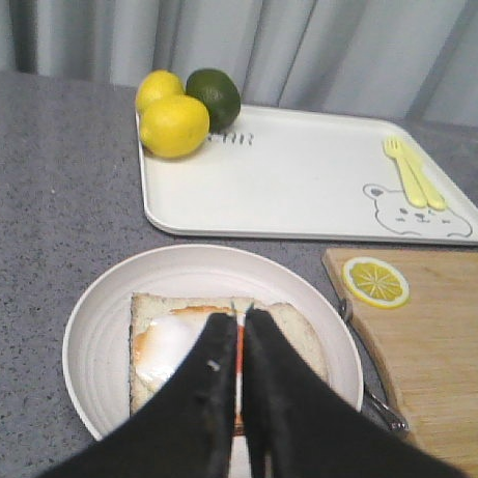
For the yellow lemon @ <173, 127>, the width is 0.074 m.
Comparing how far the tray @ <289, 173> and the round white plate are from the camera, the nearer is the round white plate.
